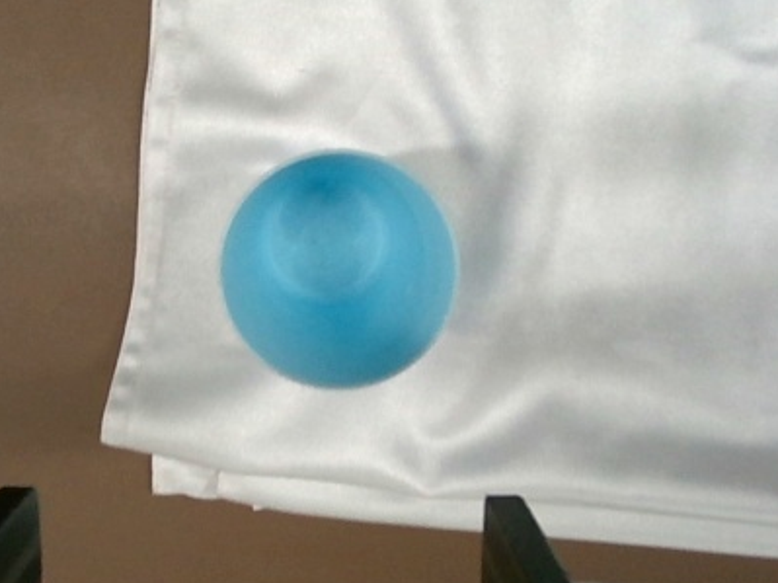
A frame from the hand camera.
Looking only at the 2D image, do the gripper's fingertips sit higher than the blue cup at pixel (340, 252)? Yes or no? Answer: no
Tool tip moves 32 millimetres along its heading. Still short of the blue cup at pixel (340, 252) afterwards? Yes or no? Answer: yes
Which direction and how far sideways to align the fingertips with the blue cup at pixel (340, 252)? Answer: 19 millimetres to the right
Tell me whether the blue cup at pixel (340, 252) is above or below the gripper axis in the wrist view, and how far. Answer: 53 millimetres up
